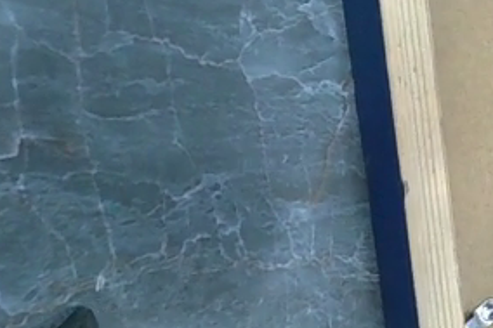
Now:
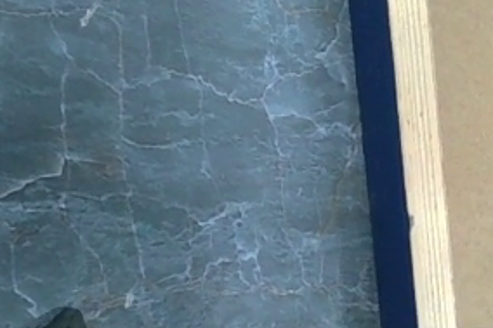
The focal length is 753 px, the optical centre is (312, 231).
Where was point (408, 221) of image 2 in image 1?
[402, 188]
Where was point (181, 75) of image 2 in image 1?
[145, 39]
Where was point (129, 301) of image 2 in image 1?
[100, 283]
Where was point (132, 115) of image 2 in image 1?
[92, 86]
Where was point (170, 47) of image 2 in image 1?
[131, 9]
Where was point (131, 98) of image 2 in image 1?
[90, 67]
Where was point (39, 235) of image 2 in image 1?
out of view
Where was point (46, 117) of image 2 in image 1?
out of view
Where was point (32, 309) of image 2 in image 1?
out of view
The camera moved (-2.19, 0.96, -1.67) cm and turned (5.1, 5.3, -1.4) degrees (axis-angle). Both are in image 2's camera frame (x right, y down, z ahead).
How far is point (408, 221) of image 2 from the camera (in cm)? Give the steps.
In image 1: (402, 188)
Lens distortion: small
Without the rotation = (402, 188) rotated by (-5.1, -5.3, 1.4) degrees = (332, 257)
Disparity in x = 332 - 408 = -76 px
Pixels from centre = 332 - 312 = 20 px
Depth = (focal length × move right - pixels from centre × move ahead) / disparity = (753 × (-2.19) - 20 × (-1.67)) / (-76) = (-1649.07 - (-33.4)) / (-76) = -1615.67 / (-76) = 21.3 cm
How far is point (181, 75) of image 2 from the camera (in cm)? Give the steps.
In image 1: (145, 39)
Lens distortion: small
Without the rotation = (145, 39) rotated by (-5.1, -5.3, 1.4) degrees = (78, 100)
Disparity in x = 78 - 181 = -103 px
Pixels from centre = 78 - 312 = -234 px
Depth = (focal length × move right - pixels from centre × move ahead) / disparity = (753 × (-2.19) - (-234) × (-1.67)) / (-103) = (-1649.07 - 390.78) / (-103) = -2039.85 / (-103) = 19.8 cm
